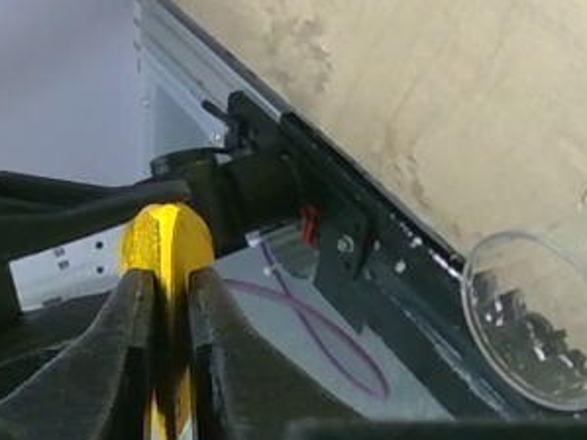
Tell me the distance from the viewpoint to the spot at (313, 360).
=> 73.7 cm
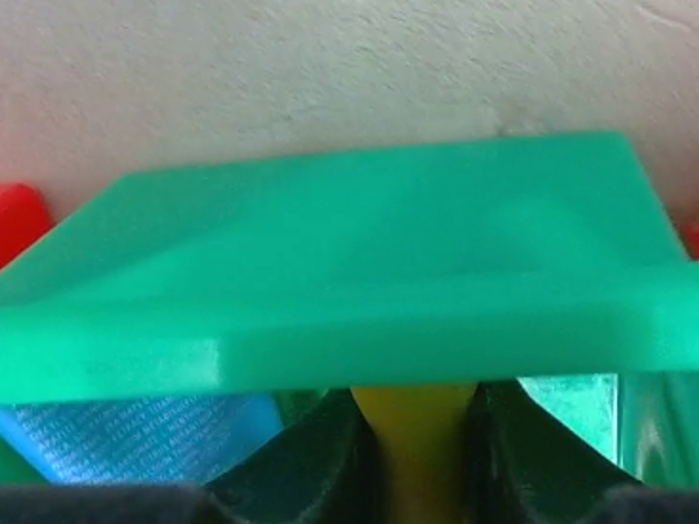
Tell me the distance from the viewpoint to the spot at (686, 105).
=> 13.2 cm
